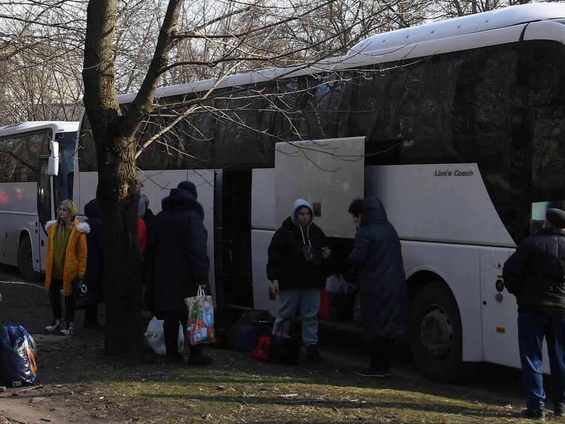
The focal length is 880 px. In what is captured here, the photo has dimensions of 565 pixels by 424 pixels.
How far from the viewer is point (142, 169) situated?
1463cm

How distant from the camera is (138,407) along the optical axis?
7.24 m

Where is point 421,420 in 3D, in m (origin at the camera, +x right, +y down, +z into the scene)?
(1.07, 1.61, 6.79)

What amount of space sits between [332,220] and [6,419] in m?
4.69

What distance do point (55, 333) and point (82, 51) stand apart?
514 cm

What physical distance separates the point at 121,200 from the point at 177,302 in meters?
1.24

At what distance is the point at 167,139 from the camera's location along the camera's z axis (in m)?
12.5

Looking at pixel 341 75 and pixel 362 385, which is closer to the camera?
pixel 362 385

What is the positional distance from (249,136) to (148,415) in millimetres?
5772

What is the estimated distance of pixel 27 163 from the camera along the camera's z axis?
20.1 metres

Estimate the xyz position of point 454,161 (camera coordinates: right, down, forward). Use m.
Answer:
(1.74, -0.50, 8.88)

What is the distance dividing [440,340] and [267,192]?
3.57 m

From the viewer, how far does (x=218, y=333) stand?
10.7 metres

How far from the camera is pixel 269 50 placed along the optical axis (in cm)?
861

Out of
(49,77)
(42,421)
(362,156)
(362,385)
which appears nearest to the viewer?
(42,421)

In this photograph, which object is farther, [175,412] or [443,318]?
[443,318]

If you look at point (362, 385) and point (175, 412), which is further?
point (362, 385)

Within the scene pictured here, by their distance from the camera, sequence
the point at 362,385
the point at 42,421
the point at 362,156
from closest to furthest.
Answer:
1. the point at 42,421
2. the point at 362,385
3. the point at 362,156

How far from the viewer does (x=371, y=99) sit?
10.1 metres

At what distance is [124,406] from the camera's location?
7.29m

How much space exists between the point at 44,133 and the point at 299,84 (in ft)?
33.0

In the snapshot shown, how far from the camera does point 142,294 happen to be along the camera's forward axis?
33.6ft

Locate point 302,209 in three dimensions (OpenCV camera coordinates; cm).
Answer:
(22, -3, 962)
